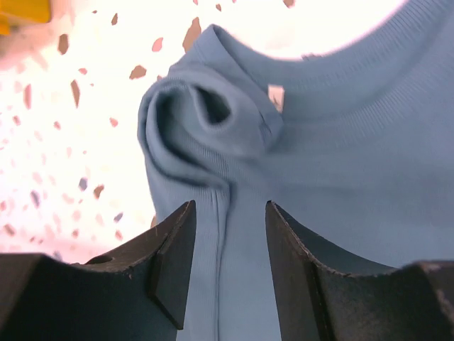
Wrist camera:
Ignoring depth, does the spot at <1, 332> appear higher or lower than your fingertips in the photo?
lower
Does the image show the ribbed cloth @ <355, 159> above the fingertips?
yes
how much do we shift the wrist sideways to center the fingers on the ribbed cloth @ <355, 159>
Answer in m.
0.081m to the right
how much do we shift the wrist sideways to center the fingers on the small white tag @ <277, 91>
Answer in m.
0.031m to the right
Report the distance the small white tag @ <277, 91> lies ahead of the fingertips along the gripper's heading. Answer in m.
0.083m
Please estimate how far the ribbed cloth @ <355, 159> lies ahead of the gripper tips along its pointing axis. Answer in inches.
1.6in
